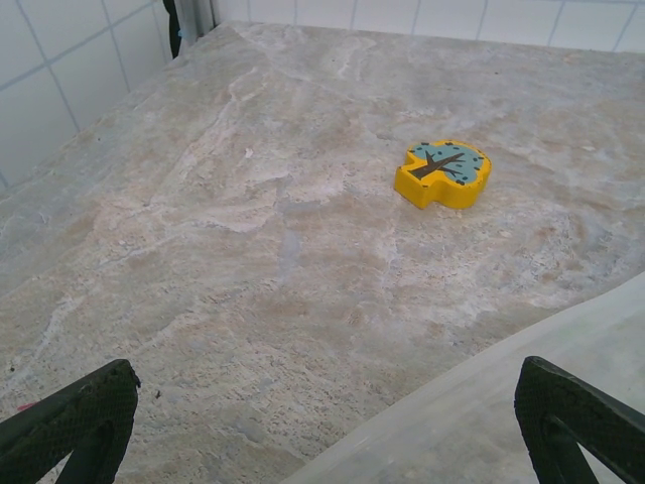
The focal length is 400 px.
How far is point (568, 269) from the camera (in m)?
0.190
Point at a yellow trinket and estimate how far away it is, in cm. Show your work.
Pixel: (442, 174)
Edge pixels: (396, 173), (489, 175)
Span in pixels = √((489 − 396)² + (175 − 173)²) = 93 px
Real span ≈ 5.2 cm
Depth = focal length × real span / span in pixels = 400 × 5.2 / 93 = 22.4 cm
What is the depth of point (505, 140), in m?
0.275
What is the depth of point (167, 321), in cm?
16.7
